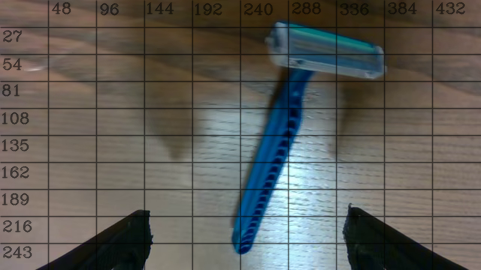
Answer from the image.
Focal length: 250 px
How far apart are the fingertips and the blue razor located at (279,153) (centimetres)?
3.3 centimeters.
